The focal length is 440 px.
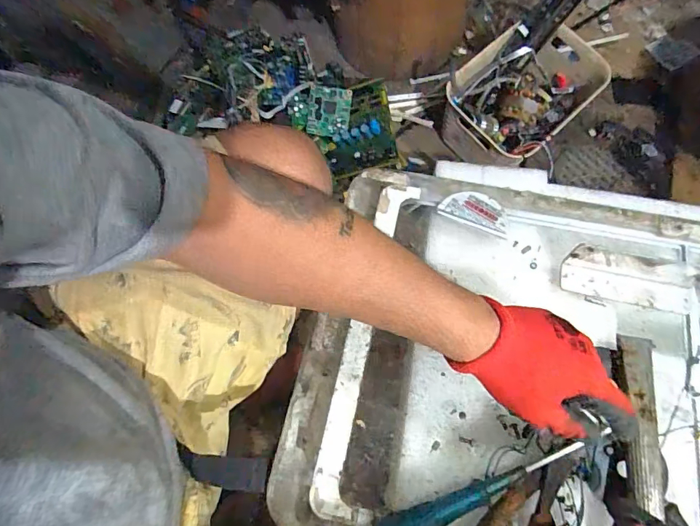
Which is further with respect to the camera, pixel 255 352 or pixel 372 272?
pixel 255 352

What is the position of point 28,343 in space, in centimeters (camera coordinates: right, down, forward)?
(-21.6, 5.4, 30.6)

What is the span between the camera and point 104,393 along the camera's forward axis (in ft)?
1.038

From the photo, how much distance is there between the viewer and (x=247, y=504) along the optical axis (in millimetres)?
684

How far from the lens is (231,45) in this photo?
101.8cm

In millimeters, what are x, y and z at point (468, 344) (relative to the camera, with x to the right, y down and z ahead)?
(87, 60, 323)

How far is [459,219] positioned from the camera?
0.511 metres

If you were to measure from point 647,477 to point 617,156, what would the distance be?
0.680 m

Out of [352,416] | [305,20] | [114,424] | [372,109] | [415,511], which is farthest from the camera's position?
[305,20]

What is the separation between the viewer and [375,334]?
0.469m

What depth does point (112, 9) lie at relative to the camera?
1001 millimetres

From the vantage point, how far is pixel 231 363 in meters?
0.417

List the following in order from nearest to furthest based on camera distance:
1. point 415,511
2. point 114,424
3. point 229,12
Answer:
point 114,424, point 415,511, point 229,12

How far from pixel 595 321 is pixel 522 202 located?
15.5 cm

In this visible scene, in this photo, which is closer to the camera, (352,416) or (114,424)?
(114,424)

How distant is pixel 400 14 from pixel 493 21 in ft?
1.071

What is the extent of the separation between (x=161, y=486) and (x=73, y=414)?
2.93 inches

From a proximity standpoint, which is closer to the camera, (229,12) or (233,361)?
(233,361)

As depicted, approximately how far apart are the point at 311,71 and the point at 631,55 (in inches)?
28.79

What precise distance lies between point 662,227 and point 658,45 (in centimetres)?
79.7

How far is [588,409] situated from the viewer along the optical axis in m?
0.336

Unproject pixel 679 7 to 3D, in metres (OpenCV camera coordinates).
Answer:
(0.831, -0.643, 1.064)

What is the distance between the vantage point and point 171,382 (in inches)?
15.42
